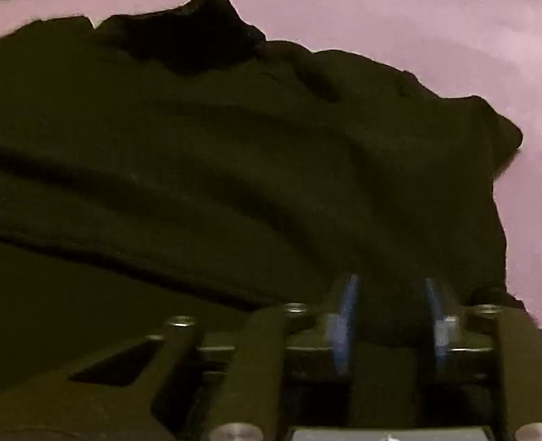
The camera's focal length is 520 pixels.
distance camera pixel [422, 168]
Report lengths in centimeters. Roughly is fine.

~21 cm

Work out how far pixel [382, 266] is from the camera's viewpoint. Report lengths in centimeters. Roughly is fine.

~18 cm

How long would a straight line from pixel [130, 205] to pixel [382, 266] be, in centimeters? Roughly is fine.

~11 cm

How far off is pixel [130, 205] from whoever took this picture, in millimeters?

~216 mm

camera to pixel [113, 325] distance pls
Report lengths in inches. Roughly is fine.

~7 in

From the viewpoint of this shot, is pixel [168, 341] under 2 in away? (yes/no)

No

